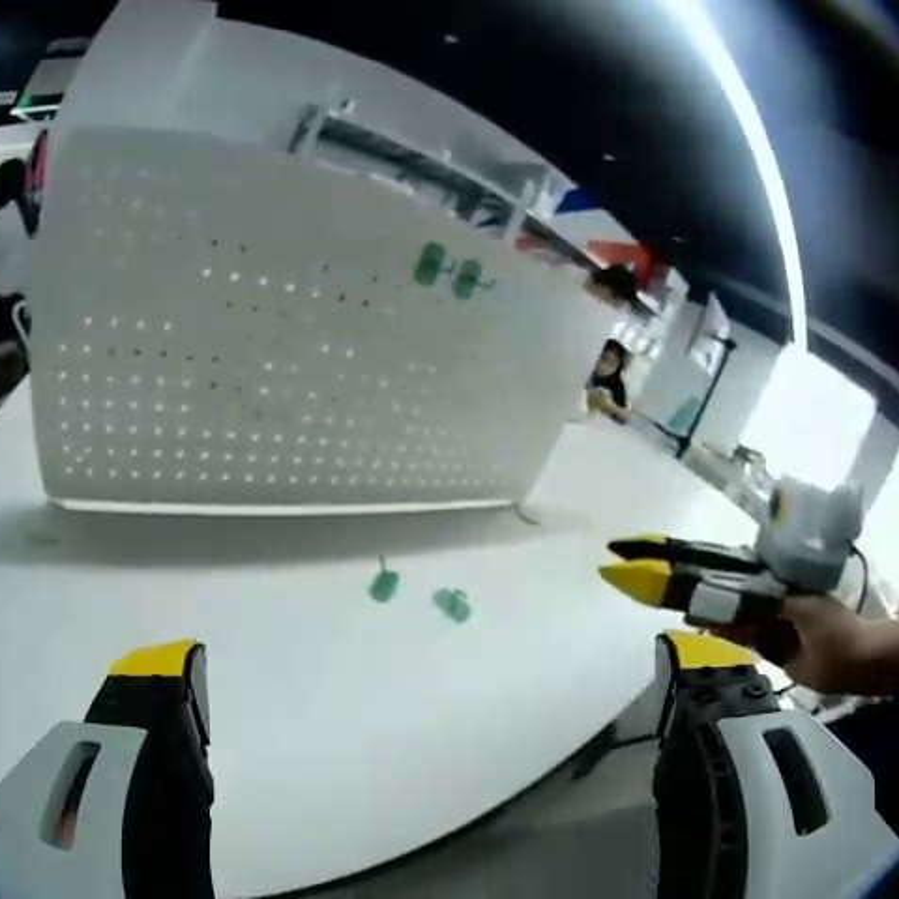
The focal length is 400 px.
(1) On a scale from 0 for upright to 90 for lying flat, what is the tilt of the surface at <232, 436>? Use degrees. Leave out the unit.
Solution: 1
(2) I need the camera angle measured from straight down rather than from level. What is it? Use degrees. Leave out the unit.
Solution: 68
